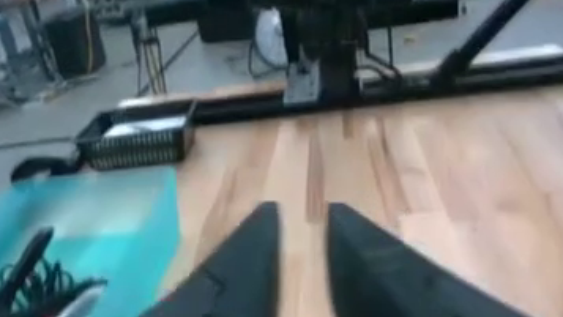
* **point (529, 256) distance from viewpoint:** 414 mm
* **estimated depth of point (357, 276):** 82 mm
* **point (128, 204) depth:** 532 mm
* **farther from camera (point (145, 11) vs point (237, 103)):** point (145, 11)
